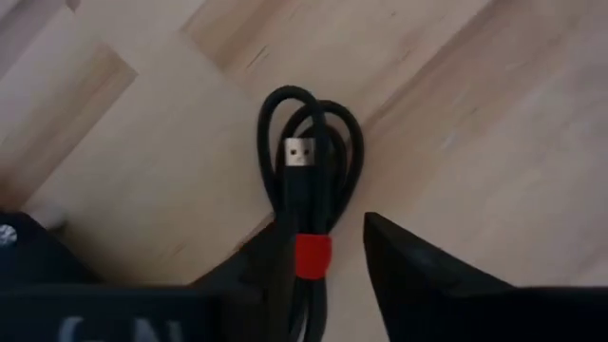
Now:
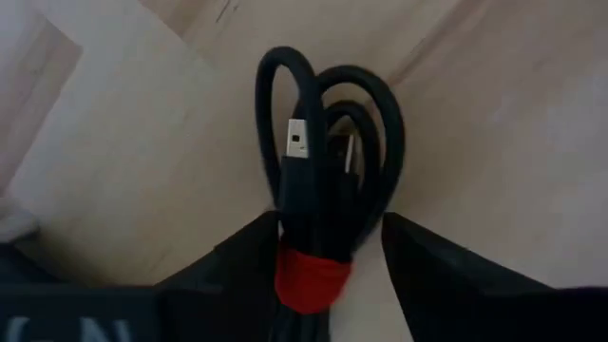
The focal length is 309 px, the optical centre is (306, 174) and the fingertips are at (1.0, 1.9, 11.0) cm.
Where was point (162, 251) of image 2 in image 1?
[177, 245]
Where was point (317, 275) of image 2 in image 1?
[313, 247]
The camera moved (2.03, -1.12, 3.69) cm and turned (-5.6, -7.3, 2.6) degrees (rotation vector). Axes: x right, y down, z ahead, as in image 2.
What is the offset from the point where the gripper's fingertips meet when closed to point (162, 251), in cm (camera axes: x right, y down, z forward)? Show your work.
Same point in image 1: (177, 245)
Lens distortion: small
With the camera's turn undone = (177, 245) rotated by (5.6, 7.3, -2.6) degrees = (225, 216)
Shift in x = 225 - 162 = 63 px
Pixels from centre = 225 - 306 = -81 px
Depth = (focal length * move right - pixels from centre * move ahead) / shift = (309 * 2.03 - (-81) * 3.69) / 63 = (627.27 - (-298.89)) / 63 = 926.16 / 63 = 14.7 cm
Right of the camera = (x - centre x) * depth / focal length = (162 - 306) * 14.7 / 309 = -6.9 cm
Down from the camera = (y - centre y) * depth / focal length = (251 - 174) * 14.7 / 309 = 3.7 cm
From the fingertips = (right, down, depth) - fingertips = (-6.9, 3.7, 14.7) - (1.0, 1.9, 11.0) = (-7.9, 1.8, 3.7) cm
Is that point where the fingertips would close? no
